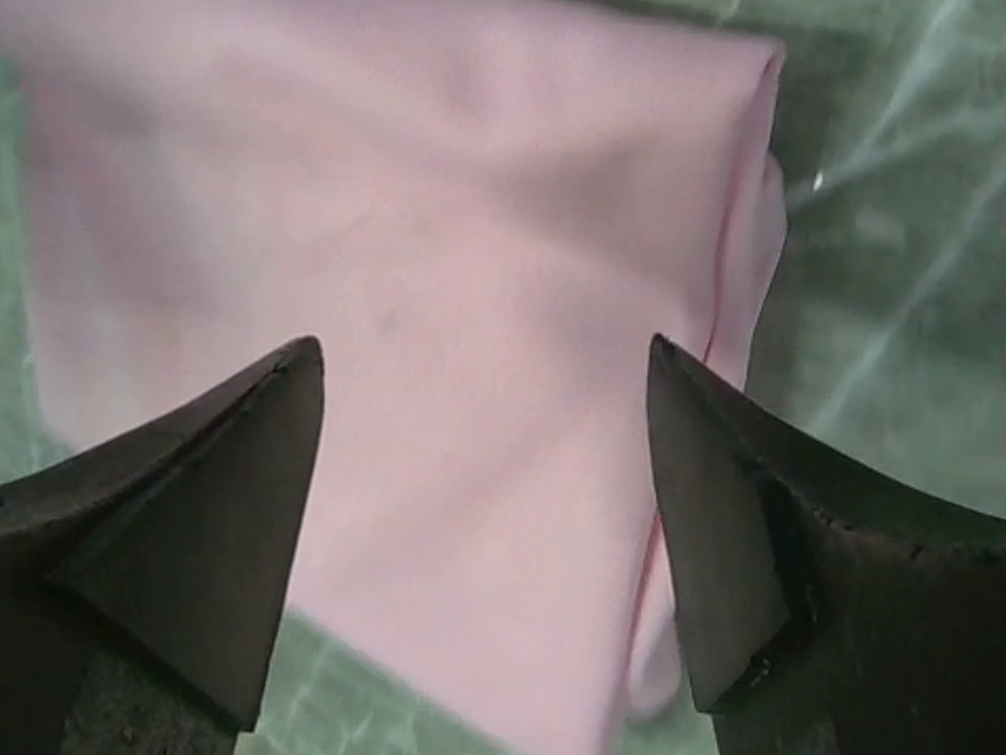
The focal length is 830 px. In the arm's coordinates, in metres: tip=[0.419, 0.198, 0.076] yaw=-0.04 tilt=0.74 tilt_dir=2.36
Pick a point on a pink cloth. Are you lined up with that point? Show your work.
Pink cloth: at (477, 186)
Going straight down, the gripper lands at: (560, 304)
Gap right in the picture ≈ -0.017 m
Gap up in the picture ≈ 0.023 m
Picture right, in the arm's axes = (cos(yaw), sin(yaw)) = (cos(-0.04), sin(-0.04)) = (0.999, -0.040)
Picture up, in the arm's axes = (-sin(yaw), cos(yaw)) = (0.040, 0.999)
Move = gap right · picture right + gap up · picture up = -0.017 · (0.999, -0.040) + 0.023 · (0.040, 0.999) = (-0.016, 0.024) m
New position = tip + move = (0.419, 0.198) + (-0.016, 0.024) = (0.403, 0.222) m
Length of the move = √((-0.016)² + 0.024²) = 0.029 m
Lined up (within 0.02 m)? 0.029 ≥ 0.02, so no
